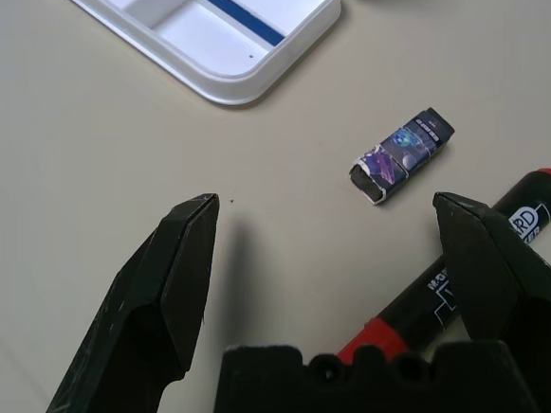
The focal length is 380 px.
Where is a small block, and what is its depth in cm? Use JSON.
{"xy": [400, 156], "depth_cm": 14.2}
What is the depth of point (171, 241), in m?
0.091
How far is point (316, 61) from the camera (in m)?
0.170
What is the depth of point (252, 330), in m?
0.128
